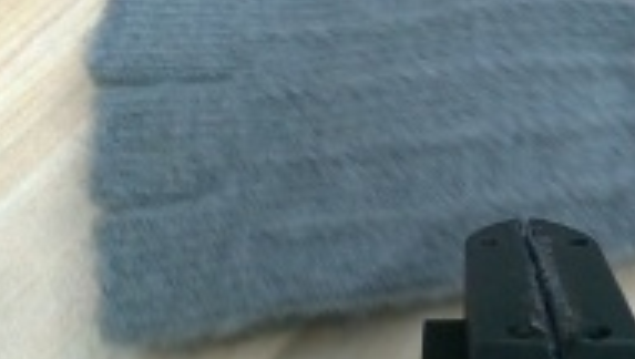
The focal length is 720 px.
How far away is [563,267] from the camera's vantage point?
0.090 metres

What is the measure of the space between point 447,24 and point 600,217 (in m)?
0.052

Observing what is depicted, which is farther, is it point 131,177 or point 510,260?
point 131,177

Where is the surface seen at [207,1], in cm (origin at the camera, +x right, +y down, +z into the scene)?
(-2.2, -3.7, 16.3)

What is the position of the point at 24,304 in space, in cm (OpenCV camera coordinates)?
(-5.2, 2.3, 14.2)

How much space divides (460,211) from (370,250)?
1.8cm

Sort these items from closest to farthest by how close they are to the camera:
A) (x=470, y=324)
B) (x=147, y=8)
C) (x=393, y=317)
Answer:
(x=470, y=324) < (x=393, y=317) < (x=147, y=8)

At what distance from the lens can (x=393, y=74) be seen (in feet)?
0.482

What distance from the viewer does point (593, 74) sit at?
13.9 centimetres

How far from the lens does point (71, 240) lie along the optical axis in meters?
0.147

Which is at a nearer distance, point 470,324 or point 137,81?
point 470,324

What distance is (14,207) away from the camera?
5.89 inches

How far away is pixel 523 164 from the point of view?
0.442ft

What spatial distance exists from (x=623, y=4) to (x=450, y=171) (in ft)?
0.170

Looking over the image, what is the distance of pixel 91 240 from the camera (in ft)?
0.481

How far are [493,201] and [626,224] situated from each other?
0.026m

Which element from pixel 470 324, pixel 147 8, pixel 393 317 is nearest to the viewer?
pixel 470 324

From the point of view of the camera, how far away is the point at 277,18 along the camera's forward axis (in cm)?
15.9

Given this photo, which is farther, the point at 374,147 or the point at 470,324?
the point at 374,147

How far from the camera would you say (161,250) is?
141mm

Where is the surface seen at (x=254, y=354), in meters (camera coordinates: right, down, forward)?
(-0.011, 0.032, 0.136)

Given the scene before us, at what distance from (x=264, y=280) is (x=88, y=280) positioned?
0.108 feet

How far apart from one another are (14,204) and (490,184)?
0.090 metres
